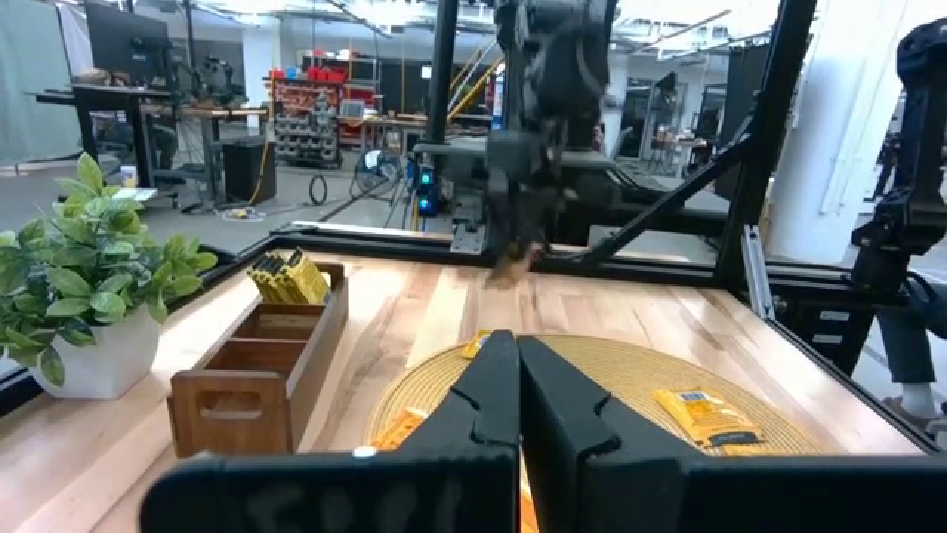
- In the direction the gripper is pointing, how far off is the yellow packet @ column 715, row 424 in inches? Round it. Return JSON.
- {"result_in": 6}
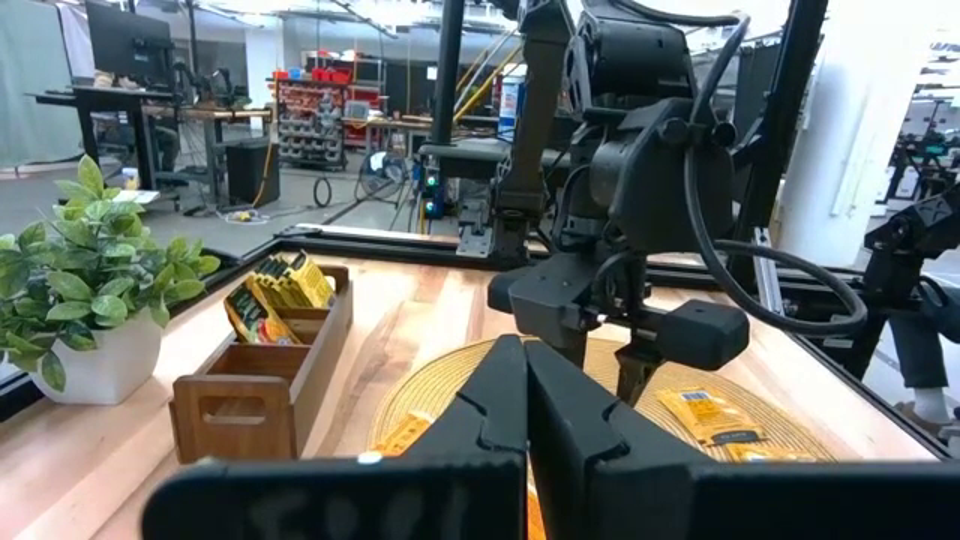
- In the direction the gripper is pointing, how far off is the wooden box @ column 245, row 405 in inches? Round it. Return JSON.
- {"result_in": 7}
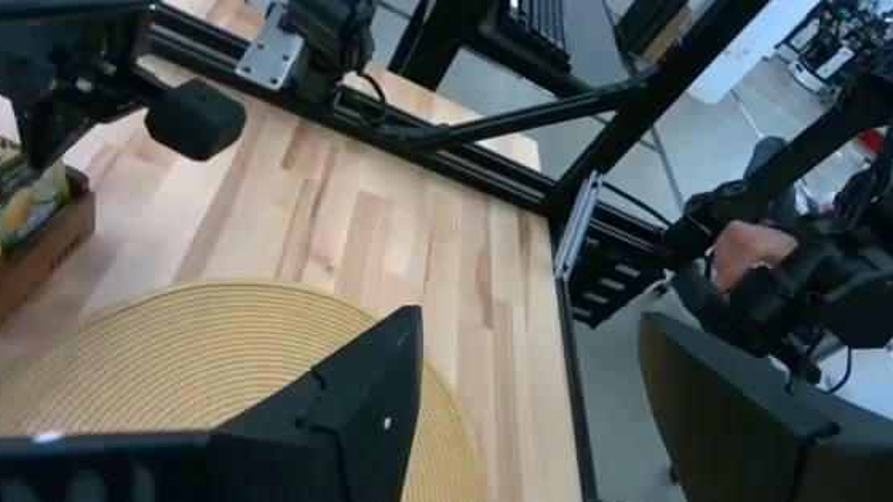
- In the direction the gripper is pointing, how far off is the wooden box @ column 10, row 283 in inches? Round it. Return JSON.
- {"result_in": 8}
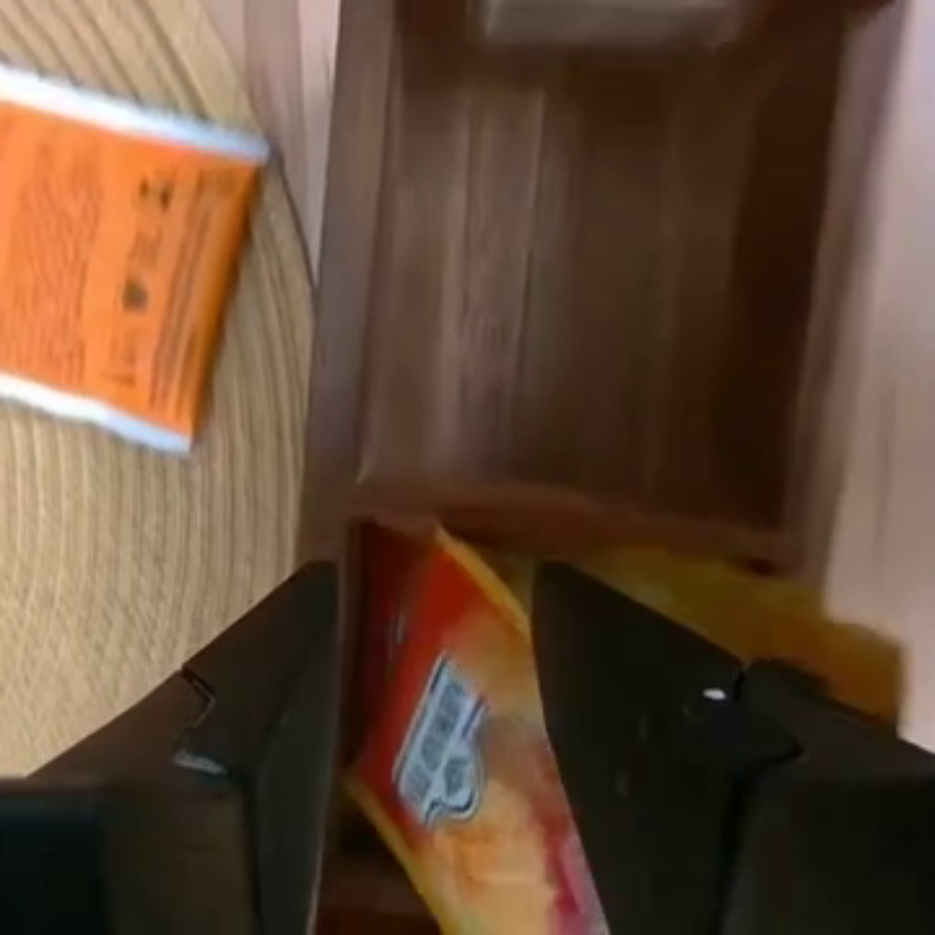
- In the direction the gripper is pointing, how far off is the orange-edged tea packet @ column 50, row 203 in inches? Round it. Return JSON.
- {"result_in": 3}
